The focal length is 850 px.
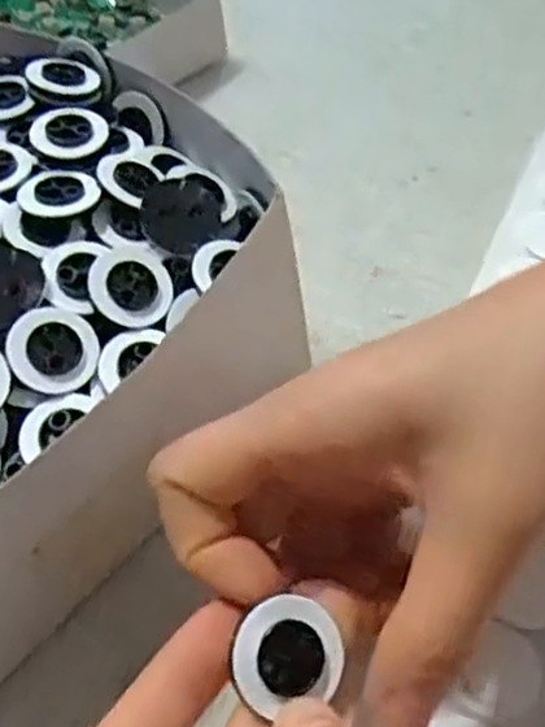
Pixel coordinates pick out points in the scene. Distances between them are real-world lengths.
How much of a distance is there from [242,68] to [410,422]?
1.087 ft

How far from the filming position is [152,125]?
1.041 feet

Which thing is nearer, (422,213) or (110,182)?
(110,182)

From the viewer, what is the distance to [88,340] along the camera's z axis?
0.849 feet

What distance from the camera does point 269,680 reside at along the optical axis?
19.5 cm

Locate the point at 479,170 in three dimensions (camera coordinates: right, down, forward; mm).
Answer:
(101, -94, 408)

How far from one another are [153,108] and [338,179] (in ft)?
0.413

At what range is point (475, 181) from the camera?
1.322 ft

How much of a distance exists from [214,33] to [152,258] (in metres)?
0.233

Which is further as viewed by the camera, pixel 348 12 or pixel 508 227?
pixel 348 12

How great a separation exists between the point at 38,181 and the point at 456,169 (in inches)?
8.40

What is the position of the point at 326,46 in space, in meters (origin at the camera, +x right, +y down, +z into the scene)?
(0.031, -0.185, 0.484)

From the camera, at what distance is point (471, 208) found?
1.288 ft

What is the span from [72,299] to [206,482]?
0.286ft

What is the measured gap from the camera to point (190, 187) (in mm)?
290

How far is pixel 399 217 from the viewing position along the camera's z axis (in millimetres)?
394

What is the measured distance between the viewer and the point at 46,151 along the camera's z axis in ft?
0.958

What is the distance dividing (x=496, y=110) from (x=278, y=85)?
11.9cm

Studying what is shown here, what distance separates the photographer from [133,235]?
282 mm

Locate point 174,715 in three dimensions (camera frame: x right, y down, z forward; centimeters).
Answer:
(-2.2, 7.9, 19.7)

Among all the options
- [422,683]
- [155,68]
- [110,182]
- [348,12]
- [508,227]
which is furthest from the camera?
[348,12]

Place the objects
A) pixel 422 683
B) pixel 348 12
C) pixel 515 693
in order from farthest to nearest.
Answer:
pixel 348 12
pixel 515 693
pixel 422 683

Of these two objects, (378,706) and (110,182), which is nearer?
(378,706)
